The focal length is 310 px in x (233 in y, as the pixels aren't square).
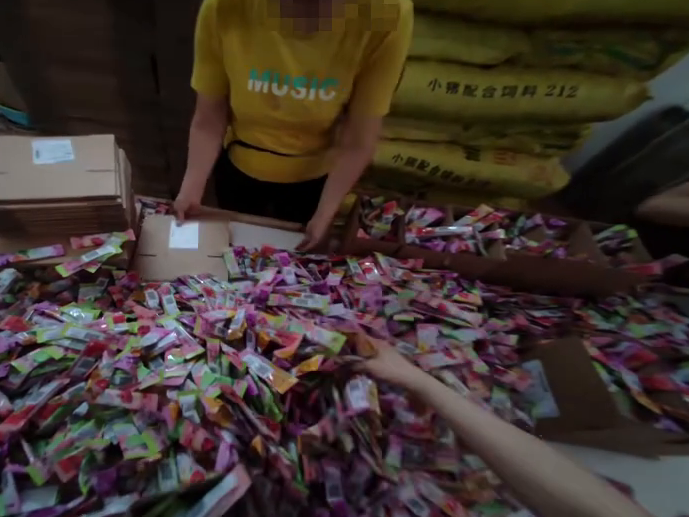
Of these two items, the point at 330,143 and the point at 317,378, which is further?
the point at 330,143

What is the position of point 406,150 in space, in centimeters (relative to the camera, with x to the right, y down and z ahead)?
(22.1, -57.3, 147.4)

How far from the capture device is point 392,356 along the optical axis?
1.573 feet

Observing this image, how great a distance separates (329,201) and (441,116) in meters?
0.825

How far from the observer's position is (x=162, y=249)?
71.9 cm

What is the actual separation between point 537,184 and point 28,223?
74.47 inches

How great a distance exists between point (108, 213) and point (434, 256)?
701 millimetres

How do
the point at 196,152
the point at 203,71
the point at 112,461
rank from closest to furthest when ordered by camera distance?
the point at 112,461 → the point at 203,71 → the point at 196,152

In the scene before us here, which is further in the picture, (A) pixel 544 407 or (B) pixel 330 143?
(B) pixel 330 143

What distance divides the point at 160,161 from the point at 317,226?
1.258 meters

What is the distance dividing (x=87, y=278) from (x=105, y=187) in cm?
25.5

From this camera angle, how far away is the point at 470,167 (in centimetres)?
161.4

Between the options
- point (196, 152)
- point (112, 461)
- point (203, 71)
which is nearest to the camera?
point (112, 461)

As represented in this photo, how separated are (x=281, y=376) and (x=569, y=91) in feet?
4.946

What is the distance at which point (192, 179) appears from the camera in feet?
2.562

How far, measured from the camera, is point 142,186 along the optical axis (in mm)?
1589

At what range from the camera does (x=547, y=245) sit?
2.837 ft

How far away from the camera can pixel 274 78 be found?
25.32 inches

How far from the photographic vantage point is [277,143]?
0.775 meters

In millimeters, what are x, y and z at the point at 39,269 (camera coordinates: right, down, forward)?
(-659, 24, 528)

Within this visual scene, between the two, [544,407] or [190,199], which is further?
[190,199]

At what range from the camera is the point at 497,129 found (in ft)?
4.988

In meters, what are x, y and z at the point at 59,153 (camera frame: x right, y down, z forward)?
(-0.548, -0.285, 0.509)
